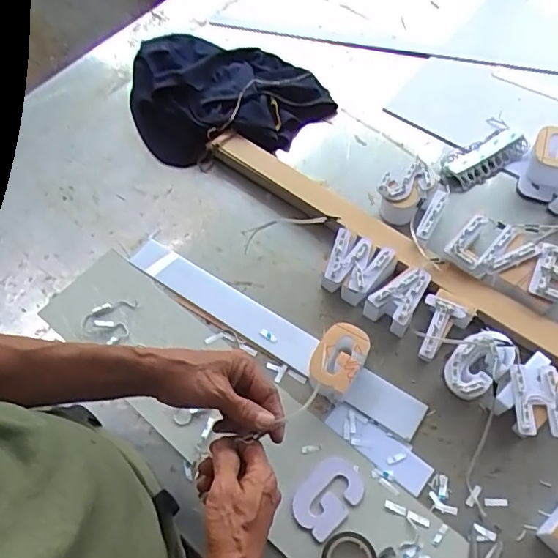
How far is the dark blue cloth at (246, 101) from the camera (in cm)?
87.5
